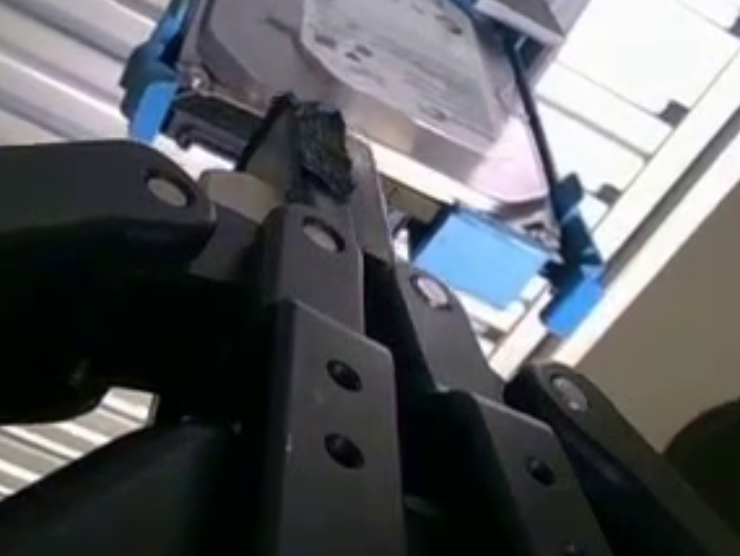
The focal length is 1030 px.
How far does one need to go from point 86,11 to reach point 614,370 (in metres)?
1.311

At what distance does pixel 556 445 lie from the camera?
10.2cm

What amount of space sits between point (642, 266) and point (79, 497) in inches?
14.89

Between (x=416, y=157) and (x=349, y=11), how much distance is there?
0.066 m

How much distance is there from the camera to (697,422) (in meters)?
1.641

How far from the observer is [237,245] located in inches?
4.57

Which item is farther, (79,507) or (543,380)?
(543,380)

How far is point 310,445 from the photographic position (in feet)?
0.267

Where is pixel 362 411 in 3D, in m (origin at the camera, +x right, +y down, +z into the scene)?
(-0.001, 0.011, 0.090)

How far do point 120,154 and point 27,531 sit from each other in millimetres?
49

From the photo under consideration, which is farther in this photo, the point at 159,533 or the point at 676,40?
the point at 676,40

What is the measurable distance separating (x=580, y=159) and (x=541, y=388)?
0.985ft

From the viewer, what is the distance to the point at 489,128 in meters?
0.268

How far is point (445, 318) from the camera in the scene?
12.2 centimetres

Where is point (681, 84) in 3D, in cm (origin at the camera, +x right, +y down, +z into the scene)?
(11.5, -7.2, 38.7)

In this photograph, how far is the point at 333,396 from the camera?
0.089 metres

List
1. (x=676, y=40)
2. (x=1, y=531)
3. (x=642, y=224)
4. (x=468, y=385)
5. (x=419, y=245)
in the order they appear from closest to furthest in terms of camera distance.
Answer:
(x=1, y=531) < (x=468, y=385) < (x=419, y=245) < (x=676, y=40) < (x=642, y=224)

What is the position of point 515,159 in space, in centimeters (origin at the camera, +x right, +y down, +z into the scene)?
(3.6, -3.0, 26.3)

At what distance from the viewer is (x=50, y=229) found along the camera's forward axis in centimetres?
9.1

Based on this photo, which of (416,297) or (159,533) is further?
(416,297)

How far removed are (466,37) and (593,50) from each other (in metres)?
0.085

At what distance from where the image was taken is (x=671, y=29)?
1.227ft

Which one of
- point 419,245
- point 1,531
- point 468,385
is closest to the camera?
point 1,531
